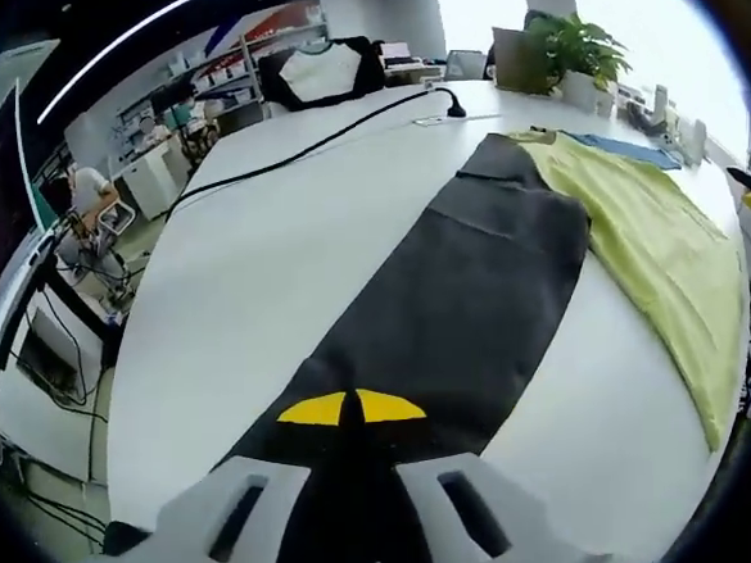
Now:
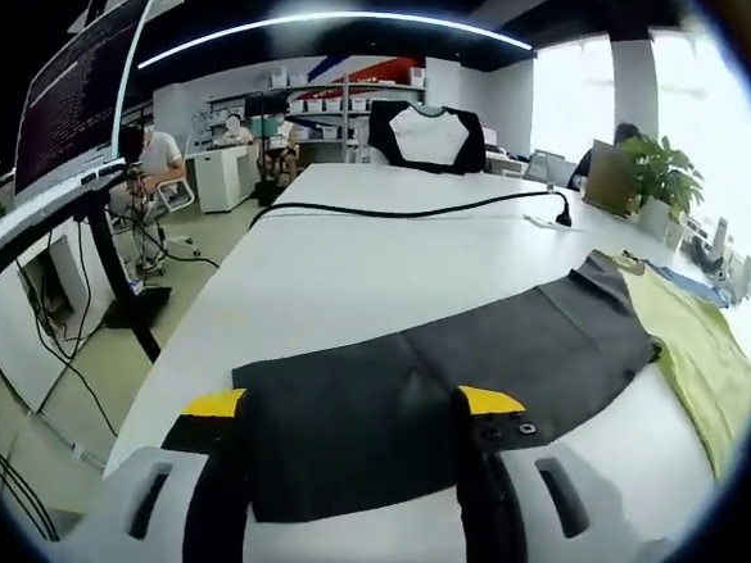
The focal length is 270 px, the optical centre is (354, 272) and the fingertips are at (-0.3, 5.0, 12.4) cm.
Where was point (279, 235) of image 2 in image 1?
[186, 223]
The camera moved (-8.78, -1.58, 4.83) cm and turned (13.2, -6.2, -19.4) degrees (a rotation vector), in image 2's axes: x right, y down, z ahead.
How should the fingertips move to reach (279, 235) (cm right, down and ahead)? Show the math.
Match in image 1: (186, 223)
Lens distortion: too large to triangulate
Depth ≈ 30.7 cm
Right of the camera ≈ -8.9 cm
Down from the camera ≈ -4.3 cm
Offset = (right, down, depth) - fingertips = (-8.9, -4.3, 30.7) - (-0.3, 5.0, 12.4) = (-8.6, -9.3, 18.3) cm
If I closed now, would that point be between the fingertips? no
